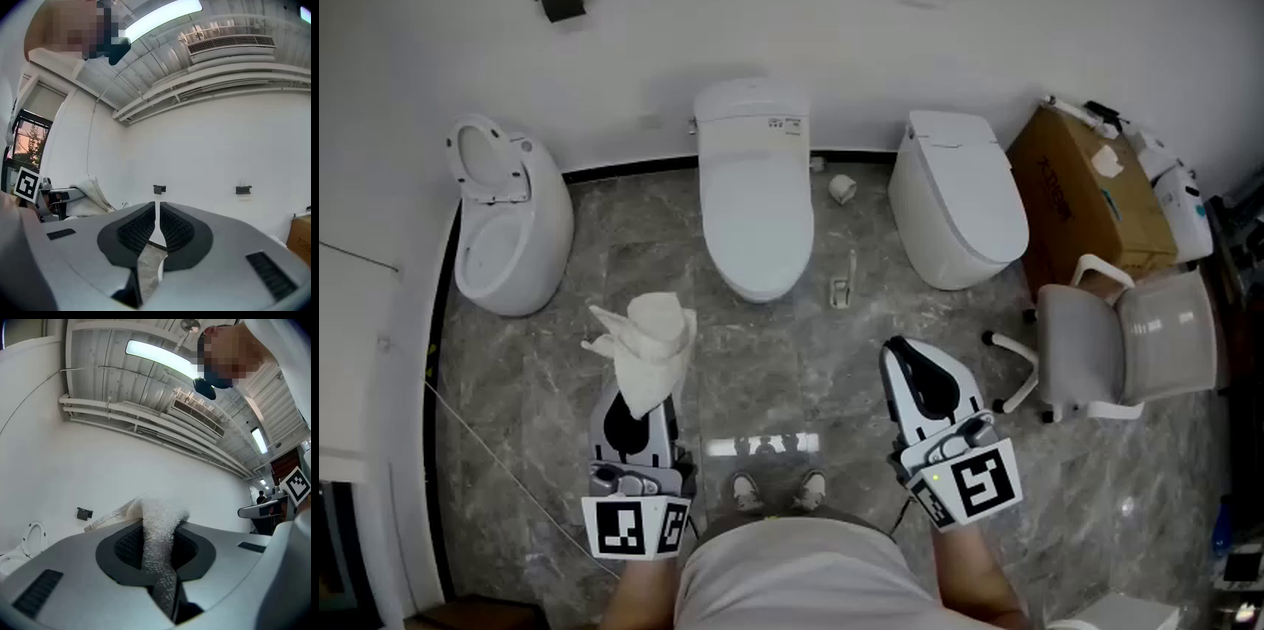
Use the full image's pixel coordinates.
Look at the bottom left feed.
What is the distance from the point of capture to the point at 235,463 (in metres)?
2.290

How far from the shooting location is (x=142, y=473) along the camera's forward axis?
5.157 feet

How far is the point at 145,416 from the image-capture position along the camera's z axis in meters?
1.419

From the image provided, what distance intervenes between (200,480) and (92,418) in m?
2.915

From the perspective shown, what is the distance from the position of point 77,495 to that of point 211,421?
8.806ft

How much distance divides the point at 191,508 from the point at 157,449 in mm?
1379

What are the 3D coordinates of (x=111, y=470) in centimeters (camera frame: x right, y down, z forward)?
(-70.7, -7.3, 138.1)

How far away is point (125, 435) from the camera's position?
174.9 centimetres

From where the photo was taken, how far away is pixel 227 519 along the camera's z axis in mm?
1960

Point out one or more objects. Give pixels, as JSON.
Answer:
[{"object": "cloth", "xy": [162, 544]}]

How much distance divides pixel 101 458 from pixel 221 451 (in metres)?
2.645

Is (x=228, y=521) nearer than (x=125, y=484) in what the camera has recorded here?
No

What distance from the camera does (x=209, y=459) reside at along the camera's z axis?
7.782ft

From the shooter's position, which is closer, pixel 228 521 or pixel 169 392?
pixel 169 392

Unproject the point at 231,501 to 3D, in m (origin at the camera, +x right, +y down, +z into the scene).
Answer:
(2.354, 0.832, 2.318)

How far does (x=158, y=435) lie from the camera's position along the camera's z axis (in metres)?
1.888

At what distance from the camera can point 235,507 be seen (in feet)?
7.541

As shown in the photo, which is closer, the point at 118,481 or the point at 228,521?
the point at 118,481
